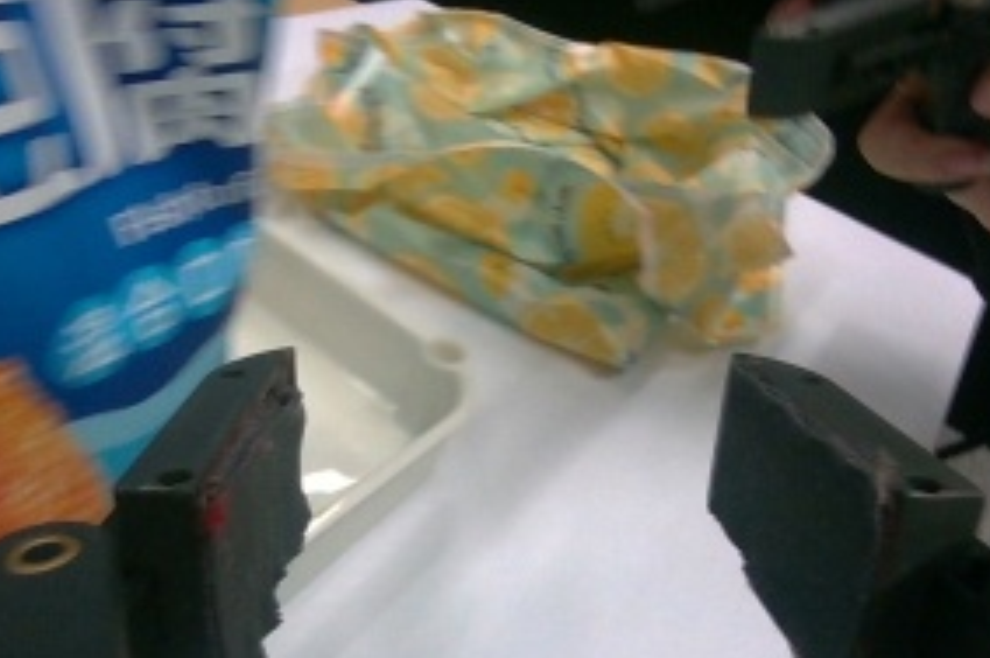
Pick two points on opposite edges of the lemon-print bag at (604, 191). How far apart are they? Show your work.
Actual span ≈ 22.4 cm
Edge pixels: (308, 90), (788, 254)
Span in the image = √((788 − 308)² + (254 − 90)²) = 507 px
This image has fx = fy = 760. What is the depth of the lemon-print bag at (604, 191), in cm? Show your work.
Distance from the camera = focal length × actual span / span in the image = 760 × 22.4 / 507 = 33.6 cm
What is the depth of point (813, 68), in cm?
18.0
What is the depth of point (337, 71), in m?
0.39
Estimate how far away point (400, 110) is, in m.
0.35
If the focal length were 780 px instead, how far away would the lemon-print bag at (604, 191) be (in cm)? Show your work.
Distance from the camera = focal length × actual span / span in the image = 780 × 22.4 / 507 = 34.5 cm
